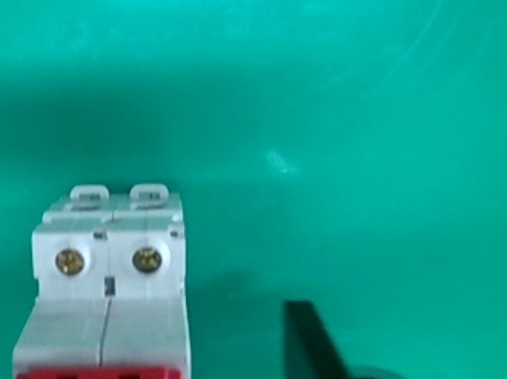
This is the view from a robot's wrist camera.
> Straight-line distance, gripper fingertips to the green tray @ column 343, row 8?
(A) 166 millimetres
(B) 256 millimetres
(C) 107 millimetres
C
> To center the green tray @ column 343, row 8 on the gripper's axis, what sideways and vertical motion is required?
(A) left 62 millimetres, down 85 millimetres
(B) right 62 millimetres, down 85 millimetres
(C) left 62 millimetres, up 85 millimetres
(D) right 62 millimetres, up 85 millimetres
D
